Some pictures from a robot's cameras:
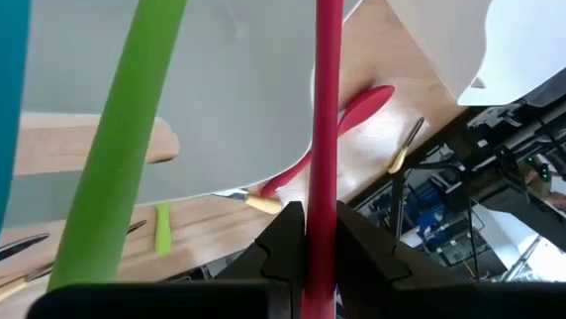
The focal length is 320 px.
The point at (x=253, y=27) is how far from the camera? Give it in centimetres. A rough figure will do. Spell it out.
Sixteen centimetres
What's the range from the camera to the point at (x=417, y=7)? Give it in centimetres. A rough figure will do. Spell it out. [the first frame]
Seventeen centimetres
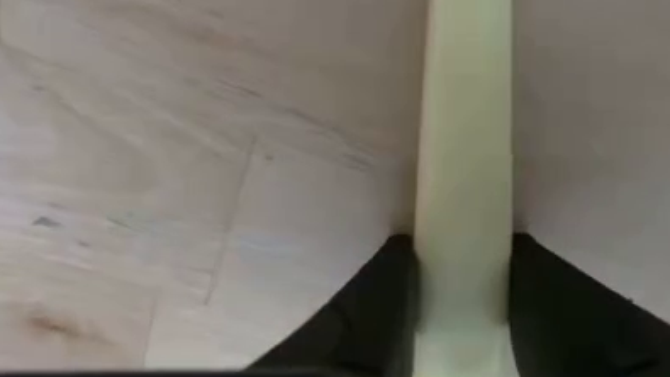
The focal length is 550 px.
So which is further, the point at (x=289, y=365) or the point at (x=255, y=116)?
The point at (x=255, y=116)
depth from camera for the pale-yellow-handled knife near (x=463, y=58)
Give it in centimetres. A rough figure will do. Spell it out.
Seven centimetres
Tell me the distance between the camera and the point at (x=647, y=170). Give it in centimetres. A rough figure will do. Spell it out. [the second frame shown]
Eight centimetres
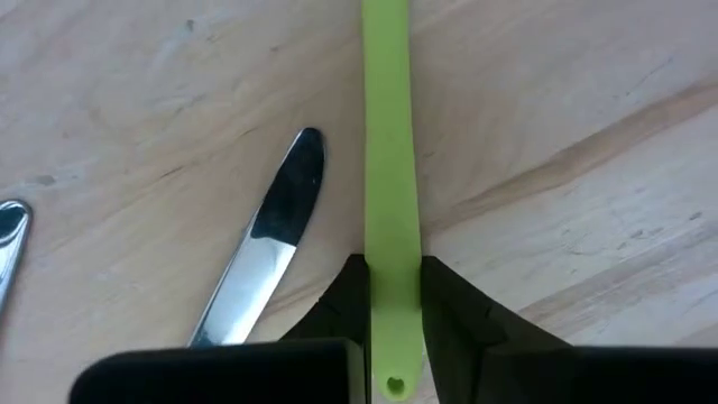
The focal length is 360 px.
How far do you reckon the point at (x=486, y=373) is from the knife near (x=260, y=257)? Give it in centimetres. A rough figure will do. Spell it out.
Five centimetres
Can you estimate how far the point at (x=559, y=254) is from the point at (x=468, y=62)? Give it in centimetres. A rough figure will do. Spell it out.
Five centimetres
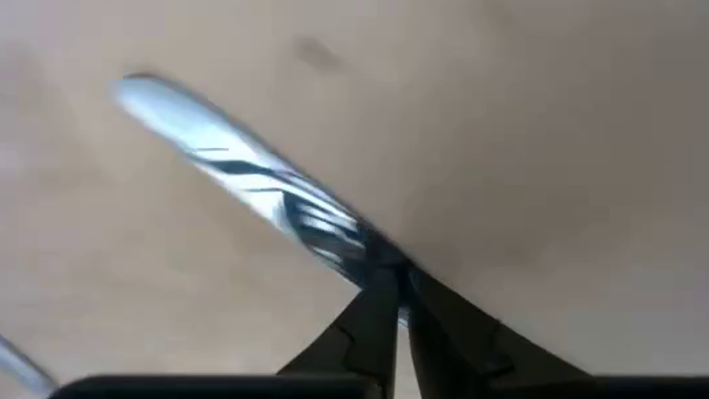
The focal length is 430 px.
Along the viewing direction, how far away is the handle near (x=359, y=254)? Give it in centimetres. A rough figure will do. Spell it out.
Eleven centimetres
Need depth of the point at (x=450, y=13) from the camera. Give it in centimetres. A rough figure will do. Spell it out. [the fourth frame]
Nine centimetres
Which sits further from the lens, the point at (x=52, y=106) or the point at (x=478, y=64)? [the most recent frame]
The point at (x=52, y=106)
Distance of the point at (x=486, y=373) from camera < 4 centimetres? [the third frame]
No
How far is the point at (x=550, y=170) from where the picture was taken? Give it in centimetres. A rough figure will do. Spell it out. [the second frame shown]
Eight centimetres
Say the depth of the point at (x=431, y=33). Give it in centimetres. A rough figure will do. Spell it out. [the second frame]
Seven centimetres
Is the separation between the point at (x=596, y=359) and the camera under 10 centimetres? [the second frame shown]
Yes
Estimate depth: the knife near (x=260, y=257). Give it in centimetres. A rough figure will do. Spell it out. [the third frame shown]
Eight centimetres
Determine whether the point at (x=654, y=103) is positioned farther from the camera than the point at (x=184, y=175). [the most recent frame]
No
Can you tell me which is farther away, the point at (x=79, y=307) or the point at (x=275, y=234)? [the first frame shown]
The point at (x=275, y=234)
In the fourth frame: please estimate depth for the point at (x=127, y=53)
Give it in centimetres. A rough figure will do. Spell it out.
Twelve centimetres
